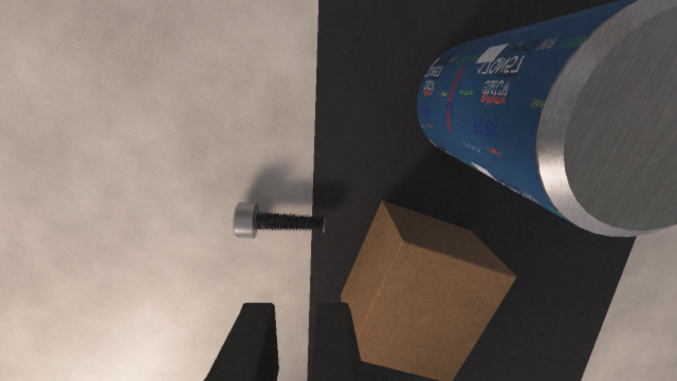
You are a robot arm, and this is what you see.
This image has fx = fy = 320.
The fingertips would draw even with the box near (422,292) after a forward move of 6.9 centimeters.
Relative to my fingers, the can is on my right.
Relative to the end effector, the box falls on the right.
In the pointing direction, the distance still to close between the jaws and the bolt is 10.8 centimeters.
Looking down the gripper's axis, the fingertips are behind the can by 0.9 centimeters.
